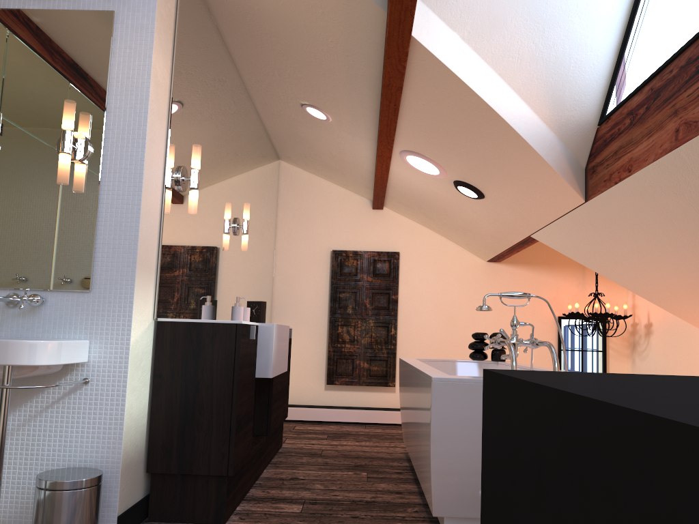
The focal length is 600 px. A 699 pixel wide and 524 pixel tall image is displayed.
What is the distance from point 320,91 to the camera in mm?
3711

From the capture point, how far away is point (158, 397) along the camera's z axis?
101 inches

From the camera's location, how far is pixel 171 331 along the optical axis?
2.58 m

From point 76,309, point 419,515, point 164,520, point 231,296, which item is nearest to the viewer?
point 76,309

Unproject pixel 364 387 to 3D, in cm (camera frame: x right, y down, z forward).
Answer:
(14, 96, 573)

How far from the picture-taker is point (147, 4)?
8.25ft

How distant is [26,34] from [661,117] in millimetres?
2613

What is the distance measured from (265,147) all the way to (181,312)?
2574 millimetres

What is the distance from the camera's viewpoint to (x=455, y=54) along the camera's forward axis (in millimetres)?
2724

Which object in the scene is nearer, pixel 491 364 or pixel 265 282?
pixel 491 364

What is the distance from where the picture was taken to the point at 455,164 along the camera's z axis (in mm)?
3799

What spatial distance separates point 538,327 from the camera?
574cm

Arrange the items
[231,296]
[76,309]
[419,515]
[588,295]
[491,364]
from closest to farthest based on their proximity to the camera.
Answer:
1. [76,309]
2. [419,515]
3. [231,296]
4. [491,364]
5. [588,295]

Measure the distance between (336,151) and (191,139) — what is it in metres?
1.97

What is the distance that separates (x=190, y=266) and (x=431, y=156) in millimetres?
1727

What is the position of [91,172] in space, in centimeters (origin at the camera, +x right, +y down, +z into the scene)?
(-102, -45, 239)

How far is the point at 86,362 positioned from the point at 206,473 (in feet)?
2.21

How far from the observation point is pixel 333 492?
10.2ft

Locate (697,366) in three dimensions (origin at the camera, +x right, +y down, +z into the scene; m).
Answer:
(2.60, 0.60, 4.52)

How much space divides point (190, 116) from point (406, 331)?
3340 millimetres

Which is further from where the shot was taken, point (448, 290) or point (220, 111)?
point (448, 290)

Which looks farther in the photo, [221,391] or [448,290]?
[448,290]

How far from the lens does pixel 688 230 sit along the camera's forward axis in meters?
2.57
